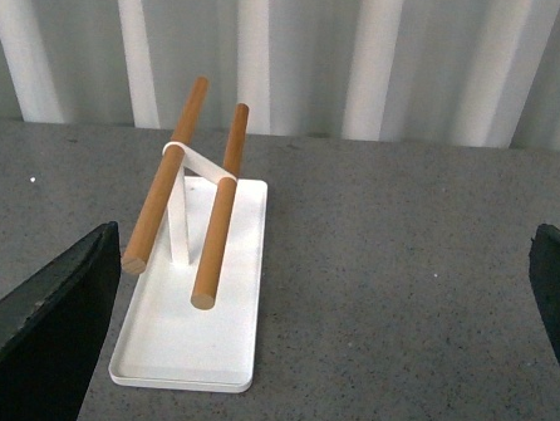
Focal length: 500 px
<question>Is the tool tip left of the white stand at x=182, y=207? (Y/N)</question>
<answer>N</answer>
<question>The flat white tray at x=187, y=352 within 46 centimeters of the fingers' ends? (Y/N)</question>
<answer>Y</answer>
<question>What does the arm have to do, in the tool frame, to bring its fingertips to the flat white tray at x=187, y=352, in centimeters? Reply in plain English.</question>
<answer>Move the gripper 7.7 centimeters left, 27.4 centimeters down and 18.0 centimeters forward.</answer>
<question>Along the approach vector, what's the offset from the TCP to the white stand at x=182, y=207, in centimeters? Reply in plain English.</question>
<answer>26.7 centimeters along the approach axis.</answer>
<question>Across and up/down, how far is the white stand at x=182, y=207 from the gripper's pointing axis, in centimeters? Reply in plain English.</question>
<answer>Aligning the claw with the white stand at x=182, y=207 in the gripper's own frame takes 8.8 centimeters left and 19.8 centimeters down.</answer>
